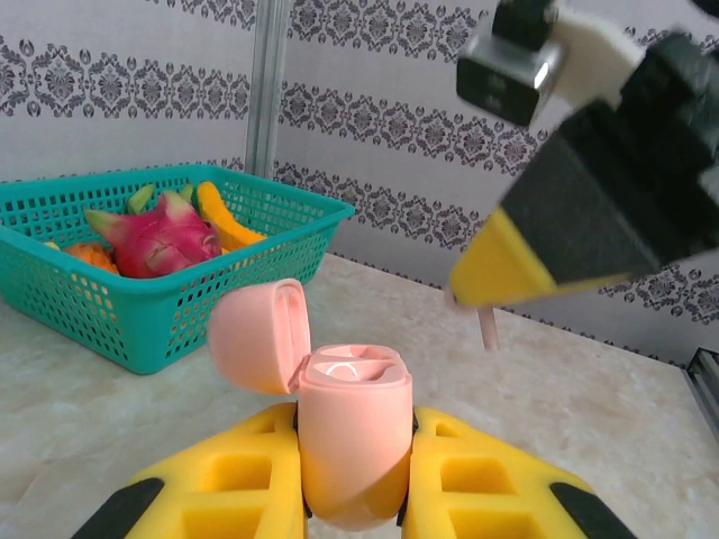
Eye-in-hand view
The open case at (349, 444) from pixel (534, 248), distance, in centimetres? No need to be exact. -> 11
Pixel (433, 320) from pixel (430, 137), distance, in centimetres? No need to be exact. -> 29
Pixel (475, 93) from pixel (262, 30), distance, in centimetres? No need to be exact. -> 61
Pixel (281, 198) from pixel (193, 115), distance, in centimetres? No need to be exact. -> 19
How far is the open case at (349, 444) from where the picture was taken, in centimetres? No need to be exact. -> 7
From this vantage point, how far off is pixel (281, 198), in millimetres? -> 609
